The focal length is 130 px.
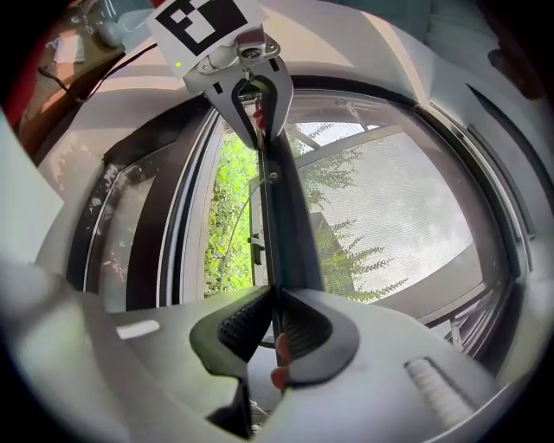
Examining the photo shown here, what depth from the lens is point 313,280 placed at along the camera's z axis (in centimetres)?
10.6

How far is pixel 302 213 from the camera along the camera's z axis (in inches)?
4.97

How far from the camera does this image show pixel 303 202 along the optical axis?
131mm

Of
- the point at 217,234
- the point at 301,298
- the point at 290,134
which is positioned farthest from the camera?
the point at 217,234

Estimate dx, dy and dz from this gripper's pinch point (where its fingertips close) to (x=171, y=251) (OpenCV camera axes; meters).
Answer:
(-0.111, -0.019, 0.017)

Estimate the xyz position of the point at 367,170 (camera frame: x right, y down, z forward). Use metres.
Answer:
(0.330, -0.183, 0.401)

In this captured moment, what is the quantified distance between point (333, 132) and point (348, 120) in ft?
0.244

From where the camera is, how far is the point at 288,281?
0.108 metres

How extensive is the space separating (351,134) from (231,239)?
2.250 ft

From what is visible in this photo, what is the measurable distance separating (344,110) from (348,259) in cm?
50.4

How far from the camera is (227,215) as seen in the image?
0.620 meters

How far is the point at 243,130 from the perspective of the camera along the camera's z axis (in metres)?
0.143

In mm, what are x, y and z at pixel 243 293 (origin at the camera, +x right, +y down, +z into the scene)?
(-24, 53, 88)

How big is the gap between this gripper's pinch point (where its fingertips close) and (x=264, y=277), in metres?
0.374

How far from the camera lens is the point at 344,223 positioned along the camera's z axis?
393mm

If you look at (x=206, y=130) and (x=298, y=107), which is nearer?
(x=206, y=130)

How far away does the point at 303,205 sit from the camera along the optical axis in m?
0.130

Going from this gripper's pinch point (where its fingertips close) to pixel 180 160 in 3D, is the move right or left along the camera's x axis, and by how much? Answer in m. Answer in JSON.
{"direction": "left", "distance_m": 0.148}

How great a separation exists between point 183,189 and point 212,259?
1.271ft

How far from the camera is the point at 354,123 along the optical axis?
1.283 ft

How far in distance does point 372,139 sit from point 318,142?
233 mm

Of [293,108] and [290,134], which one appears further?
[290,134]

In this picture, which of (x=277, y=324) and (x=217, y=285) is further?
(x=217, y=285)

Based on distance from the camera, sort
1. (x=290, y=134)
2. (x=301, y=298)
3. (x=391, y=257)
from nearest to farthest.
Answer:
(x=301, y=298) < (x=391, y=257) < (x=290, y=134)

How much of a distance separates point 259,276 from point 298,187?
38.9cm

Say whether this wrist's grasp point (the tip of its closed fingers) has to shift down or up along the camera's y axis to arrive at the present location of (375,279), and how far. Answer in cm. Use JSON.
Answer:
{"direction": "down", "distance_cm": 11.6}

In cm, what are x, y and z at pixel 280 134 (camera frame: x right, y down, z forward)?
(0.5, -12.1, 16.3)
